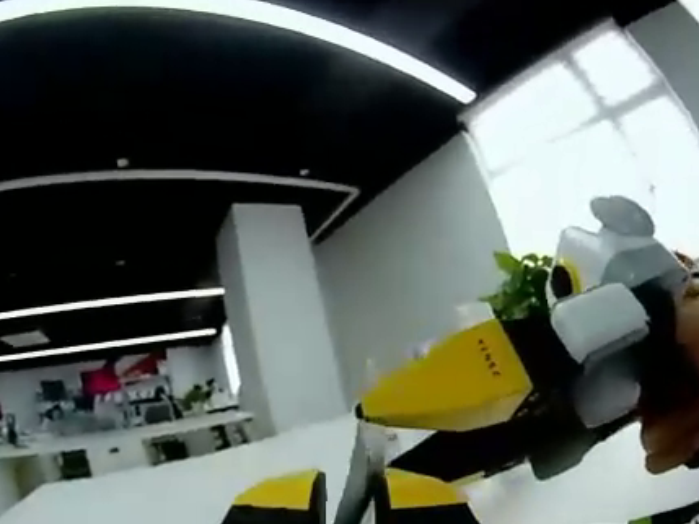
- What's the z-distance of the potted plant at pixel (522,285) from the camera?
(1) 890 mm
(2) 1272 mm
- 1
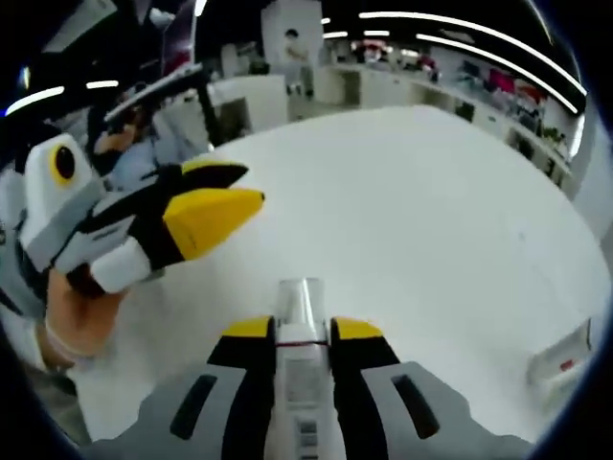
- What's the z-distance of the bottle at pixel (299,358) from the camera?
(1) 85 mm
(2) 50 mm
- 1
